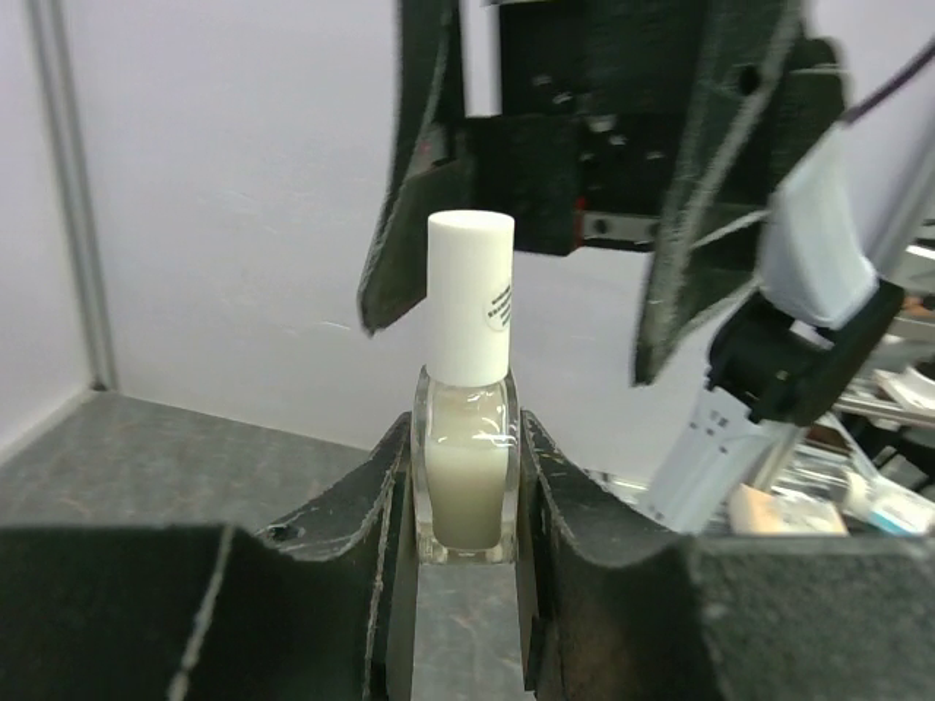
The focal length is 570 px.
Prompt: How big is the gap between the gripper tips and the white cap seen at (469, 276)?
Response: 60 millimeters

